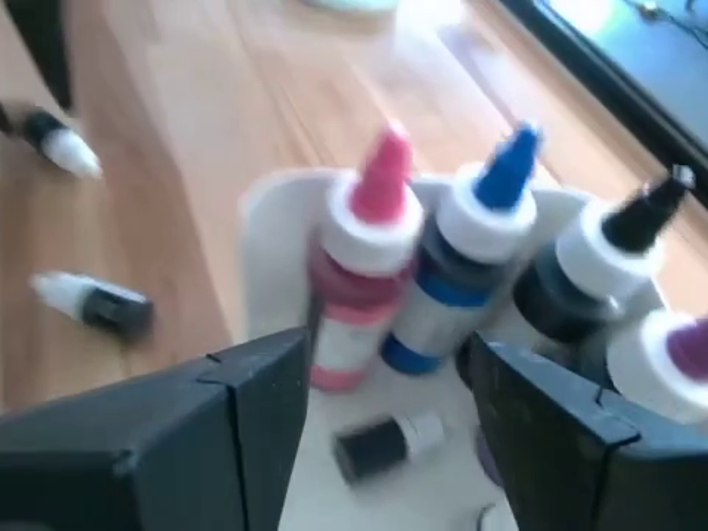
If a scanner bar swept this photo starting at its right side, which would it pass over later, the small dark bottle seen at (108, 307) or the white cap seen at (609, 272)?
the small dark bottle
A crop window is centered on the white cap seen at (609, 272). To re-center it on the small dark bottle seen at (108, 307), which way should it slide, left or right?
left
